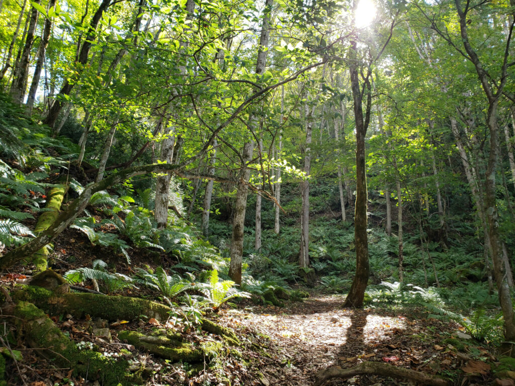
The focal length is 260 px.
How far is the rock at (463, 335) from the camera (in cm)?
335.4
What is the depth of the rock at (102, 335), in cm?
262.3
